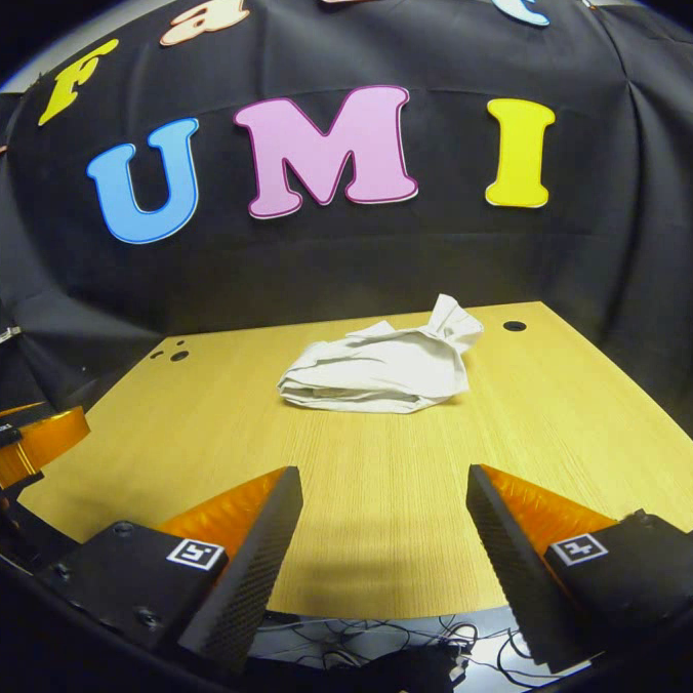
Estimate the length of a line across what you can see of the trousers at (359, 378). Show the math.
Physical size ≈ 35.6 cm
Opposite edges: (292, 404), (480, 334)
Size in pixels = √((480 − 292)² + (404 − 334)²) = 201 px
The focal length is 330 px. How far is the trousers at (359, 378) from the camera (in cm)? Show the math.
Distance from the camera = focal length × physical size / size in pixels = 330 × 35.6 / 201 = 58.4 cm
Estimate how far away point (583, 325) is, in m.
0.839
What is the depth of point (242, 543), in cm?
7.7
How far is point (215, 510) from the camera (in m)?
0.095
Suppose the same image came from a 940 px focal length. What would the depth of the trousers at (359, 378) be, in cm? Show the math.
Distance from the camera = focal length × physical size / size in pixels = 940 × 35.6 / 201 = 166.5 cm
